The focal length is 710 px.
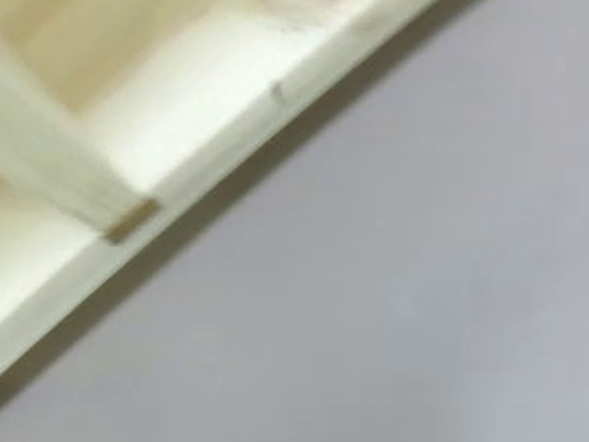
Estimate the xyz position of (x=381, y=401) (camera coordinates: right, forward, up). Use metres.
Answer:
(0.033, 0.256, -0.065)

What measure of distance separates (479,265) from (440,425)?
0.06 meters

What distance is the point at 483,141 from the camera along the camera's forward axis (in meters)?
0.27

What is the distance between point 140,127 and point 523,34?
0.541 feet

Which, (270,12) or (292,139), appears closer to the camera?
(270,12)

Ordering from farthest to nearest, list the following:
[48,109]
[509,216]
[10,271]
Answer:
1. [509,216]
2. [10,271]
3. [48,109]

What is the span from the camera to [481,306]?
26.0 cm

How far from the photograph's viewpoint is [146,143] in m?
0.21

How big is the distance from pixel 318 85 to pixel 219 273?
0.278ft

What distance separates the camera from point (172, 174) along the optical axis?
0.22 m

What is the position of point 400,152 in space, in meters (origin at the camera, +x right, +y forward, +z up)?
(0.042, 0.277, 0.027)

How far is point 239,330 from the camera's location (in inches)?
10.57

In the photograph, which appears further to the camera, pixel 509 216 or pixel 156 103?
pixel 509 216

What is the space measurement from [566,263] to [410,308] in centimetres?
6.3

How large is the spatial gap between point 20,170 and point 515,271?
7.15 inches

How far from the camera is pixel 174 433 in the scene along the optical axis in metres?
0.26

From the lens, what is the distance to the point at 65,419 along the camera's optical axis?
0.27 meters

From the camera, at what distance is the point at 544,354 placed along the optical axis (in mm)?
253

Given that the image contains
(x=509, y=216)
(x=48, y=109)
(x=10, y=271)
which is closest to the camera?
(x=48, y=109)

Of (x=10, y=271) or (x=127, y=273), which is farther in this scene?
(x=127, y=273)

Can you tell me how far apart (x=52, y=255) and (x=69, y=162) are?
0.05 metres

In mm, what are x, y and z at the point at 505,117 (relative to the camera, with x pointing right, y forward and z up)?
(84, 275, 42)

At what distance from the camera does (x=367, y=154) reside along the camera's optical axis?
278 millimetres
